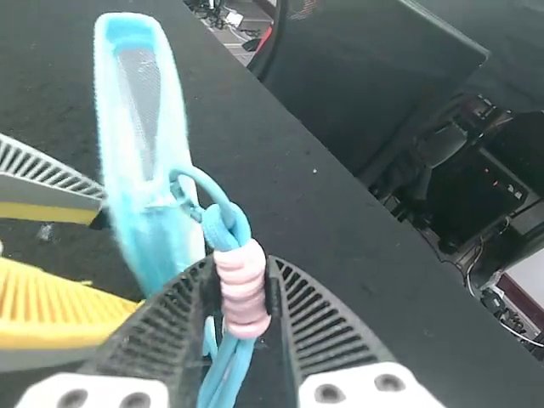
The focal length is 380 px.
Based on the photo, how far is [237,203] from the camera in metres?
0.411

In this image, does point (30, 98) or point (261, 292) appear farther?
point (30, 98)

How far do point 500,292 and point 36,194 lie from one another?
1.818 metres

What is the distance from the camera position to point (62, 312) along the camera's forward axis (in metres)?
0.102

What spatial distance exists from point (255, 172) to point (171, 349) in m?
0.372

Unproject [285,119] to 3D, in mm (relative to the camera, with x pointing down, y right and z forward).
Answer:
(-114, 26, 545)

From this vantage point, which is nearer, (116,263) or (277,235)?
(116,263)

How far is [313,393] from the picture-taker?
2.94 inches

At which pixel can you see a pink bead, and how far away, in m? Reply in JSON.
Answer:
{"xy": [241, 292], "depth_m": 0.122}

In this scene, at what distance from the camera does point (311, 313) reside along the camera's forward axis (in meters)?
0.100

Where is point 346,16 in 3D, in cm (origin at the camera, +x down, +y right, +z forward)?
(-30.8, 13.3, 65.0)

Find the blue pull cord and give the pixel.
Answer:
[217, 213]

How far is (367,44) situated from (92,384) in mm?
680

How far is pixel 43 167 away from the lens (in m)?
0.139

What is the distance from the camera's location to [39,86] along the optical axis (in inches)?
16.02

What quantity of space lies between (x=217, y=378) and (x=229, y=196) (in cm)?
29.0

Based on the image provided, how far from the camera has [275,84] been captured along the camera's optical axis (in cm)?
76.9

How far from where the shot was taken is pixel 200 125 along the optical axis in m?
0.465

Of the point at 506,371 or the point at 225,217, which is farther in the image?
the point at 506,371
